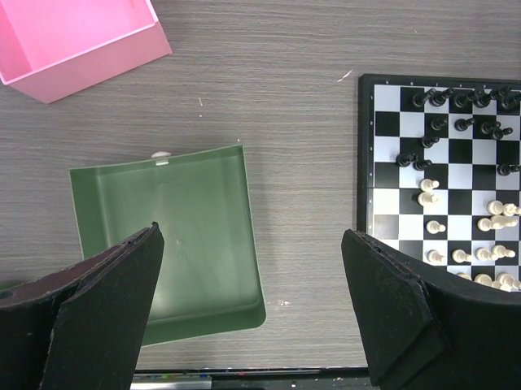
[request] Cropping away the half of the image with the white pawn @ column 433, row 227, which half would be kept, right or left? Answer in JSON.
[reply] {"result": "left"}
[request] If you convert top-origin pixel y to y-up coordinates using y' = height - y, which has the larger y', the black pawn @ column 461, row 123 or the white pawn @ column 433, row 227? Answer in JSON.
[reply] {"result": "the black pawn"}
[request] If this picture were projected onto a translucent screen, which side would the board @ column 466, row 158 be on for someone watching from behind it: right or left? Answer in JSON.
[reply] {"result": "left"}
